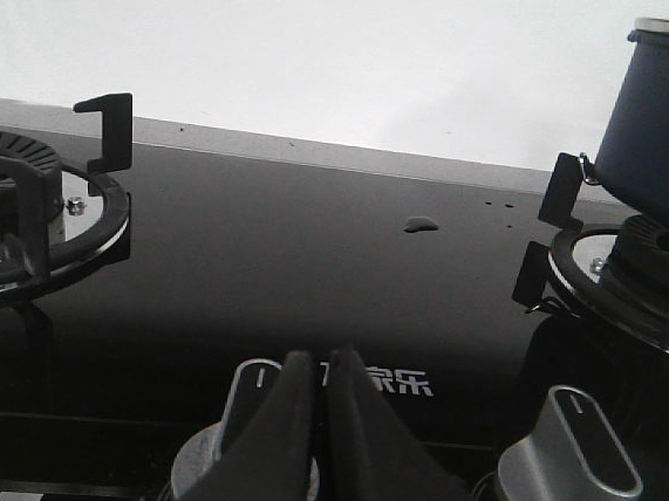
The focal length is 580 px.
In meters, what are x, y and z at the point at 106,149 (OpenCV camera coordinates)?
(-0.144, -0.064, 0.361)

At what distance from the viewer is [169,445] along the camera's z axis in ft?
0.64

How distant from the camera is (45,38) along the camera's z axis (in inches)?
19.64

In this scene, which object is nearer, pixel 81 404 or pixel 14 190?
pixel 81 404

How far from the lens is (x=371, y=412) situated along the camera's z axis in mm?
77

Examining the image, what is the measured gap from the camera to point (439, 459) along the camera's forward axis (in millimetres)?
208

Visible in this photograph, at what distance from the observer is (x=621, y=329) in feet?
1.03

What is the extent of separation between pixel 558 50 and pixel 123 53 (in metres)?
0.40

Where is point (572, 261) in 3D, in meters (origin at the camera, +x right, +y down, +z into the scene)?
(0.146, 0.007, 0.361)

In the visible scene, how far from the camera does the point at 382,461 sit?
0.07m

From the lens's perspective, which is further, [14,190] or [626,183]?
[626,183]

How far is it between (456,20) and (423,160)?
0.13 metres

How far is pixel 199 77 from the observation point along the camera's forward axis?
52.3cm

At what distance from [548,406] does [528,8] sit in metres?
0.44

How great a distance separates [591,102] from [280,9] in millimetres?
310

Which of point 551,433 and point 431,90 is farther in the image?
point 431,90

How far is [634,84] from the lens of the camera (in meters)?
0.31

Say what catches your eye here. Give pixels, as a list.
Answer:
- glass (422, 222)
- silver knob (246, 409)
